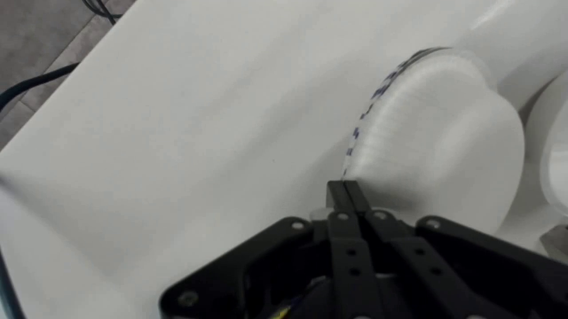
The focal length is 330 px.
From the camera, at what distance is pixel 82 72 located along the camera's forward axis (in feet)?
0.764

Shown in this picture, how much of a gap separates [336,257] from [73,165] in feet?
0.813

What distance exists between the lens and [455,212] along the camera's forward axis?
17.6cm

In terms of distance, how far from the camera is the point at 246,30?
9.21 inches

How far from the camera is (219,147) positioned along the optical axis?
26.9 centimetres

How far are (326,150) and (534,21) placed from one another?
0.192 metres

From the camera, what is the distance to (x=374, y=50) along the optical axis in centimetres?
25.1

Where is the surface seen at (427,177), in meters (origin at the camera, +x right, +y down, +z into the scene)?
(0.072, 0.008, 0.165)

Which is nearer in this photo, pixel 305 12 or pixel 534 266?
pixel 534 266

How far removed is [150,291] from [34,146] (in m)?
0.169

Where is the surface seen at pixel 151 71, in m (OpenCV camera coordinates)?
(-0.098, -0.065, 0.238)

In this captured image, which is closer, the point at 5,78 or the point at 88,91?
the point at 88,91

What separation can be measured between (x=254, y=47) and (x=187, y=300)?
0.196m

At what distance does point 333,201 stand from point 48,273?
0.969 feet

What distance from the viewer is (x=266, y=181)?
0.944 feet

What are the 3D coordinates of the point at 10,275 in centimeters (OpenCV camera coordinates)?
(-24.8, 10.3, 29.4)

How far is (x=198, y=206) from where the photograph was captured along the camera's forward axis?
11.41 inches

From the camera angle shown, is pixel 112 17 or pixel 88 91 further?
pixel 112 17

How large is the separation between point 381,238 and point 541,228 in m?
0.347

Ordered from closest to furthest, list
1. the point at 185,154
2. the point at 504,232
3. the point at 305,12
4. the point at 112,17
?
the point at 305,12 < the point at 185,154 < the point at 504,232 < the point at 112,17

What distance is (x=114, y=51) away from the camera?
0.229 m

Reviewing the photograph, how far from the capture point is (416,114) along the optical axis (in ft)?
0.531

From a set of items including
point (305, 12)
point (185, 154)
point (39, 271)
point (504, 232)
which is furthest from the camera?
point (504, 232)
